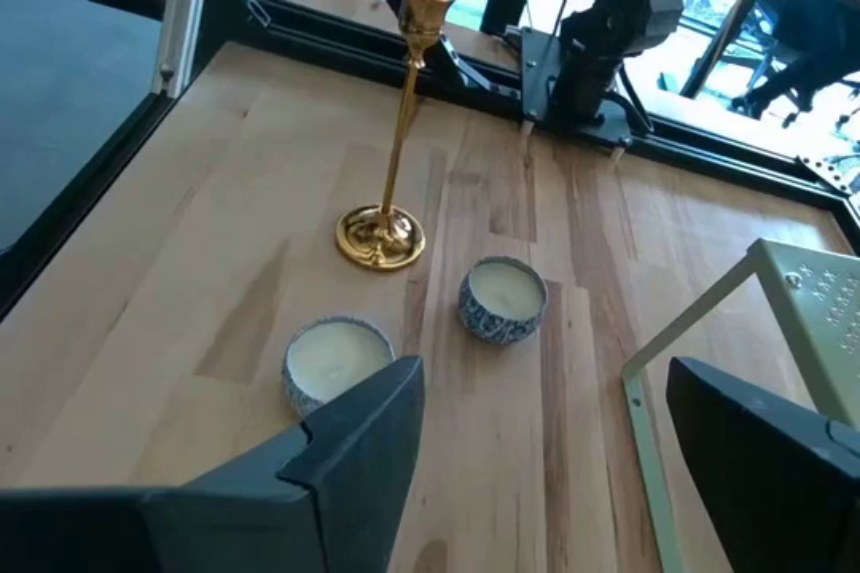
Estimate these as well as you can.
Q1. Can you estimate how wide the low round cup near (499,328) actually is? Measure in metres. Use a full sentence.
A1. The estimated width of the low round cup near (499,328) is 0.06 m.

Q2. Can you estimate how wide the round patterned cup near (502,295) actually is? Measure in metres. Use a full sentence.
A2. The estimated width of the round patterned cup near (502,295) is 0.06 m.

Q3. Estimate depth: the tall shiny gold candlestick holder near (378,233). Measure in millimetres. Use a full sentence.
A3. From where the picture was taken, the tall shiny gold candlestick holder near (378,233) is about 384 mm away.

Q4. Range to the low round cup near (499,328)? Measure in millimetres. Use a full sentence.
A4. From where the picture was taken, the low round cup near (499,328) is about 348 mm away.

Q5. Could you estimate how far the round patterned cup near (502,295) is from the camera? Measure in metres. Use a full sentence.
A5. The distance from the camera to the round patterned cup near (502,295) is 0.36 m.

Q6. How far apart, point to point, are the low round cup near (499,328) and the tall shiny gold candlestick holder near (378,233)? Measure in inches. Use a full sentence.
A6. The low round cup near (499,328) and the tall shiny gold candlestick holder near (378,233) are 5 in apart.

